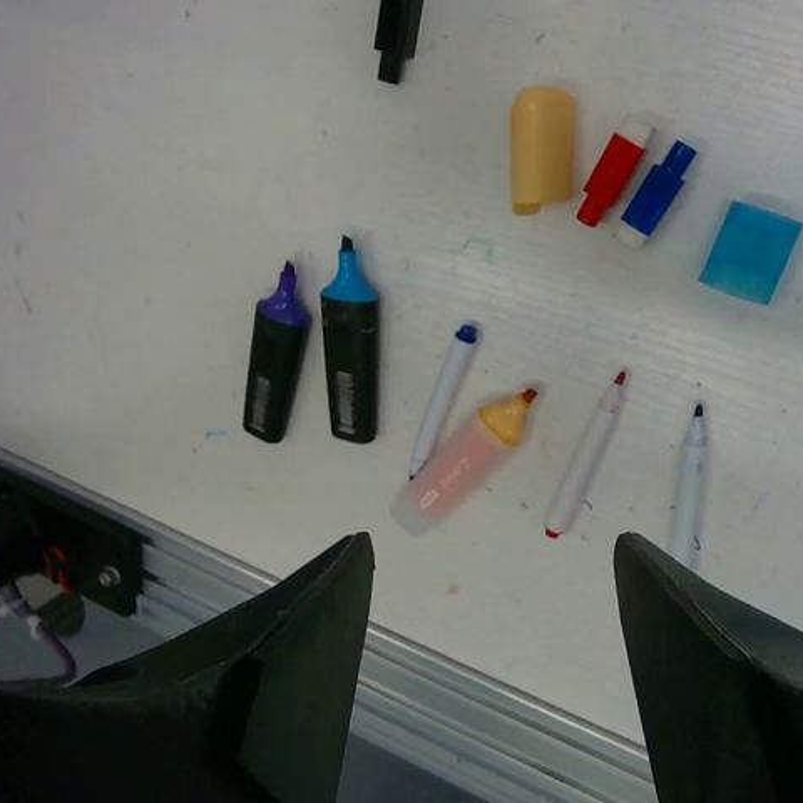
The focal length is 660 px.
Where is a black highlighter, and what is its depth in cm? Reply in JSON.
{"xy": [348, 300], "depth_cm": 29.1}
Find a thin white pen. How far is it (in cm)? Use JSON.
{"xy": [464, 342], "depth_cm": 28.7}
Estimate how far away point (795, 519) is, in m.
0.272
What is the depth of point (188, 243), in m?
0.330
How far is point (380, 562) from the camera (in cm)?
36.1
